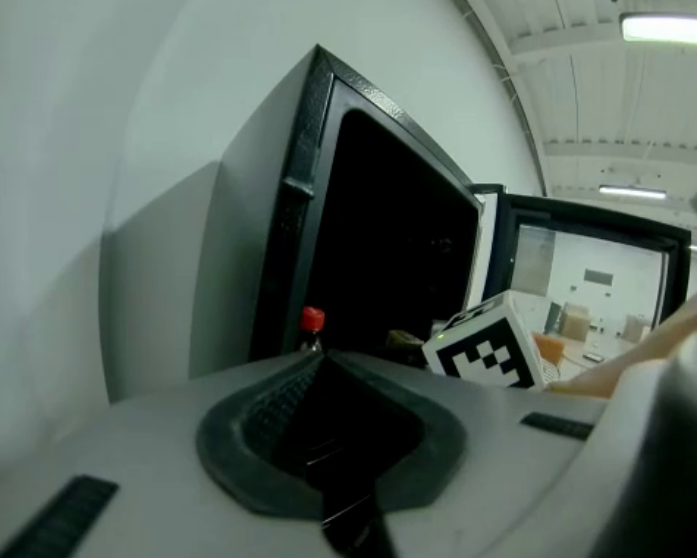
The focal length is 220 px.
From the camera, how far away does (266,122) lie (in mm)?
153

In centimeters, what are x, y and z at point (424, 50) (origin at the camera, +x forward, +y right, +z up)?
(64.6, 37.7, 97.0)

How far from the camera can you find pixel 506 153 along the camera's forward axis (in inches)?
59.94

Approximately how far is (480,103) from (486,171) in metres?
0.45

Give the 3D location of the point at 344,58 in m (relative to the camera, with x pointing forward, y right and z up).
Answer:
(0.445, 0.007, 0.624)

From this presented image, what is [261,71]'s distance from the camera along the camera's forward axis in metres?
0.34

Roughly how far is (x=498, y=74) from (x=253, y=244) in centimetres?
257.2

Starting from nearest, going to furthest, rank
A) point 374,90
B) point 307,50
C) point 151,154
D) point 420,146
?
point 374,90 → point 420,146 → point 151,154 → point 307,50

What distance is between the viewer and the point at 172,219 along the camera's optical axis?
12.97 inches

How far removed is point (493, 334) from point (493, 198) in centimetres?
30.2

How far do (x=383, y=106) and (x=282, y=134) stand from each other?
9.9 cm

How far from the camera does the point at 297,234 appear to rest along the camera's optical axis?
13.1 centimetres

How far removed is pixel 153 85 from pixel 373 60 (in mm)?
645

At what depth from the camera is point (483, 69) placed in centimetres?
107.4

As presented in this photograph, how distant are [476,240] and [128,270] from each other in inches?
24.95

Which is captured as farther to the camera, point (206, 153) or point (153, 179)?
point (206, 153)

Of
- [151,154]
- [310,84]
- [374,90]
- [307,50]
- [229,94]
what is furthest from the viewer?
[307,50]

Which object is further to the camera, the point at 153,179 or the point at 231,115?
the point at 231,115

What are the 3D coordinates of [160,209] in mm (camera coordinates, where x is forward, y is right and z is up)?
(310, -347, 119)

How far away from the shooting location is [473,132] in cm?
102.8

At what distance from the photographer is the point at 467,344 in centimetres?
13.3

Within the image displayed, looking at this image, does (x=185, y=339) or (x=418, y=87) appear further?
(x=418, y=87)

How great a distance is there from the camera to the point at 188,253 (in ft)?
1.20
